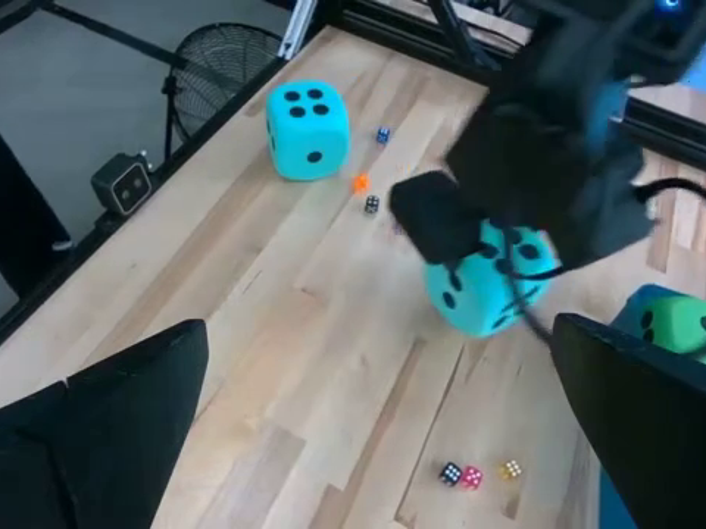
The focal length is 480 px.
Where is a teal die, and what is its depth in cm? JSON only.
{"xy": [308, 116], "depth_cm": 49.6}
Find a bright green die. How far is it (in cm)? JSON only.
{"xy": [680, 322], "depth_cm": 39.9}
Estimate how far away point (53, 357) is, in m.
0.413
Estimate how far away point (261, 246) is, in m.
0.497
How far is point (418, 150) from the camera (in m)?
0.599
